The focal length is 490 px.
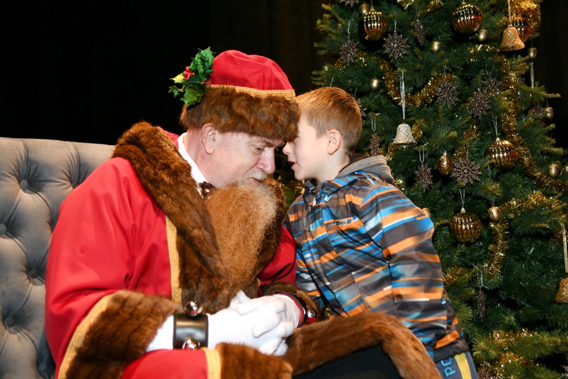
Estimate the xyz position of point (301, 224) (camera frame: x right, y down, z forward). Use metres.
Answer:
(0.08, 0.16, 2.21)

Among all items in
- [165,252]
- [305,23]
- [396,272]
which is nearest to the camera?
[165,252]

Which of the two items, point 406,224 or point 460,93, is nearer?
point 406,224

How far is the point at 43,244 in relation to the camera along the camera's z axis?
1.83m

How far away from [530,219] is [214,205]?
2.02 m

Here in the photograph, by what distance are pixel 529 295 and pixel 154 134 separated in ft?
7.99

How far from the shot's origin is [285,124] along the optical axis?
5.89 ft

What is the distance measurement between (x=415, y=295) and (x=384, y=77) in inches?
60.2

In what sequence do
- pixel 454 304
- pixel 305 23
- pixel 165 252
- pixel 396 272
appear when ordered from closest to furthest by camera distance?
pixel 165 252 < pixel 396 272 < pixel 454 304 < pixel 305 23

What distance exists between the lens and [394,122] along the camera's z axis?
292 cm

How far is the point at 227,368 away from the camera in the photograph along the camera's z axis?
1238mm

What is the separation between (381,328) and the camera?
1.52 meters

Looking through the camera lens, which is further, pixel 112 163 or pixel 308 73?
pixel 308 73

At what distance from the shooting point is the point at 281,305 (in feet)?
5.17

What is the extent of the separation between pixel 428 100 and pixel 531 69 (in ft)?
5.59

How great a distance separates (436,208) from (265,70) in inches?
62.8

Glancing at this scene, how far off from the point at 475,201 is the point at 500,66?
31.9 inches

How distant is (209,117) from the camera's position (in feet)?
5.82

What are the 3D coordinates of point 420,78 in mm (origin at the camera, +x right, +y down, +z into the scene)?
(791, -643, 2814)

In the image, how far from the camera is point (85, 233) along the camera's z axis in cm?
141

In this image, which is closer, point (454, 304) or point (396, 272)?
point (396, 272)

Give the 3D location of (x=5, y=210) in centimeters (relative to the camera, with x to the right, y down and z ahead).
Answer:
(-101, 8, 176)

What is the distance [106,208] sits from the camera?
147 cm
